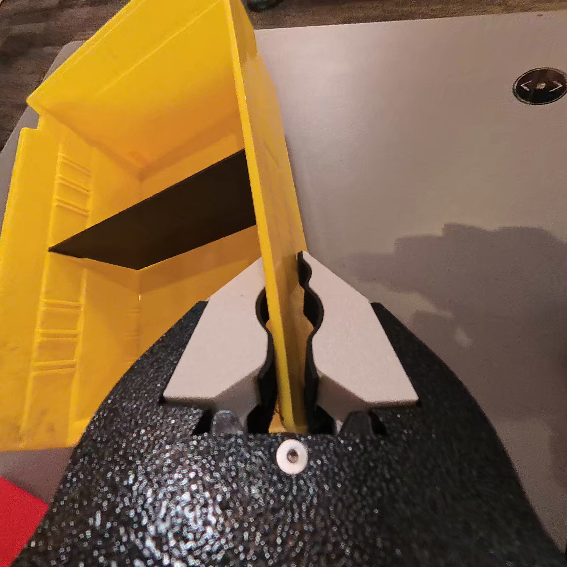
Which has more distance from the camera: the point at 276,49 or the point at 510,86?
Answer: point at 276,49
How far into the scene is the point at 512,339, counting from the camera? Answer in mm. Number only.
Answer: 164
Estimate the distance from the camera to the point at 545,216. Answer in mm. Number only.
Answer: 172
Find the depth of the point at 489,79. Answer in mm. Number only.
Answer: 205
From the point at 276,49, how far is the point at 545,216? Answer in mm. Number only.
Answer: 314
